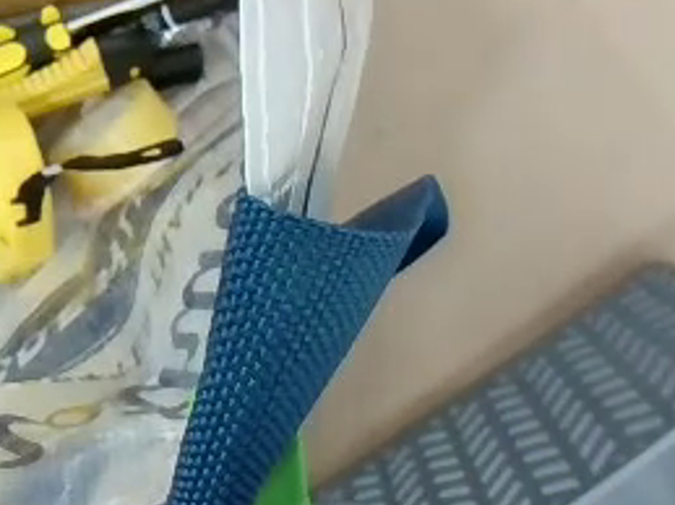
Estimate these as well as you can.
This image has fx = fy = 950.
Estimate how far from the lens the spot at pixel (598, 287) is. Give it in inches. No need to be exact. about 15 in
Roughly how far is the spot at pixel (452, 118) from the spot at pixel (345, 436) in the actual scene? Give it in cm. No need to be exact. about 13 cm
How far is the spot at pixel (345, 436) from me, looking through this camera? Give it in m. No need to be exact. about 0.38 m
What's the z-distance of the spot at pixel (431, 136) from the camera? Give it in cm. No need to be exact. about 36 cm
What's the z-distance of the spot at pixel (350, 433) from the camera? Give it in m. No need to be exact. about 0.38 m
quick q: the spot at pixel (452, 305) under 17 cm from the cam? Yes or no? no
